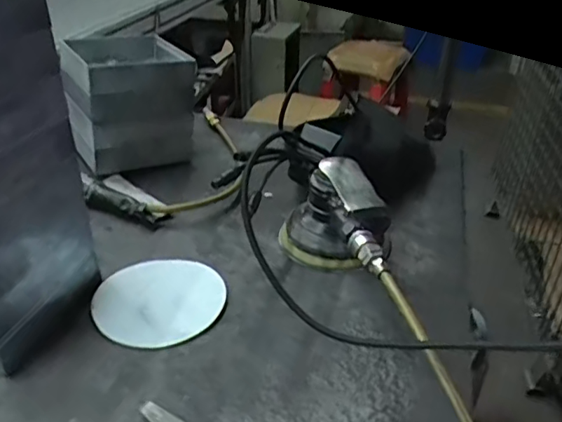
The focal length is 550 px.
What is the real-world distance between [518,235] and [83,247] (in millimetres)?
1915

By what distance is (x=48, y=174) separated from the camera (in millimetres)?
446

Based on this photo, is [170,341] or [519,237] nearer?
[170,341]

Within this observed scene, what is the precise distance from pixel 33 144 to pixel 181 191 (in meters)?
0.26

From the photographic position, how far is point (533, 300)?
1.64 m

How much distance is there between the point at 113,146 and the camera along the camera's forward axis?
0.68 m

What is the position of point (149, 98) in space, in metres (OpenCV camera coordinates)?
(-0.161, -0.138, 0.672)

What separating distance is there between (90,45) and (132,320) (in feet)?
1.42

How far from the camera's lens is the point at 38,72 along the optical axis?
0.40 m

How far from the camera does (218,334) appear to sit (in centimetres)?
47.3

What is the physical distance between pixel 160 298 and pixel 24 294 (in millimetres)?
121

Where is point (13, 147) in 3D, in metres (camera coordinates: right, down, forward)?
(-0.196, -0.046, 0.402)

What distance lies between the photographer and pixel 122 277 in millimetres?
531

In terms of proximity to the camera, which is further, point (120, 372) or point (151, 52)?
point (151, 52)

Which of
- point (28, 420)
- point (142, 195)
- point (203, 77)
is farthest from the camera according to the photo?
point (203, 77)

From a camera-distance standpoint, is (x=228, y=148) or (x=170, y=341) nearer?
(x=170, y=341)

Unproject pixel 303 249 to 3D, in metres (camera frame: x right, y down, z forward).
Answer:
(0.023, 0.040, 0.561)

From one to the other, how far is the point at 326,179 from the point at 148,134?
0.885 feet

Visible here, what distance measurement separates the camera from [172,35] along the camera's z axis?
199.4 cm

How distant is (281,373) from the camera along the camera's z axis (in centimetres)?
43.5

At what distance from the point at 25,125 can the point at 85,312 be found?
6.83 inches

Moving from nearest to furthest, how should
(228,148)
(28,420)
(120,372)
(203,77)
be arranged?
(28,420), (120,372), (228,148), (203,77)

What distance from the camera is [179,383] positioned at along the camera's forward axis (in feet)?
1.40
